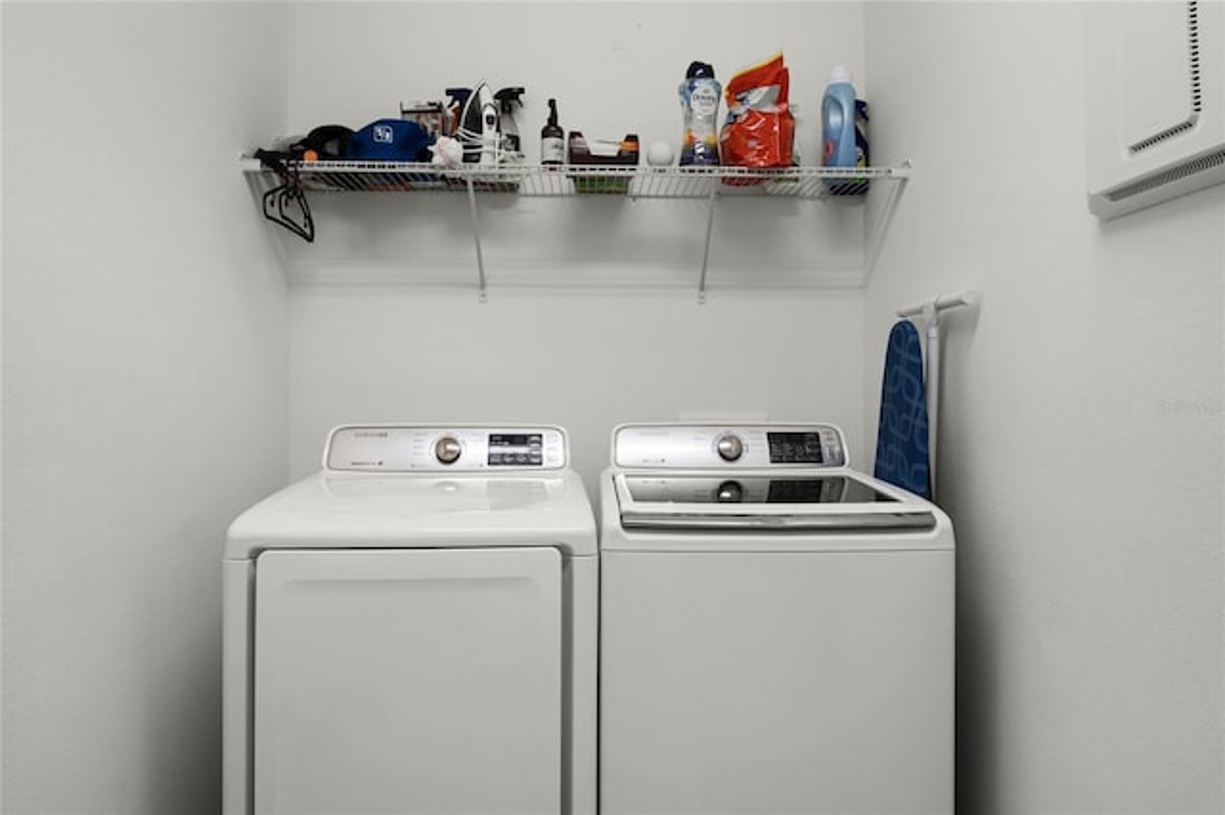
Q: How wide is the red plastic bag at 758,117, so I know how far to open the claw? Use metres.
A: About 0.16 metres.
Q: How wide is the plastic bottle with label at 701,115, so I know how far to open the claw? Use metres.
A: About 0.08 metres.
Q: wondering how long the red plastic bag at 758,117 is
Use metres.
A: About 0.25 metres.
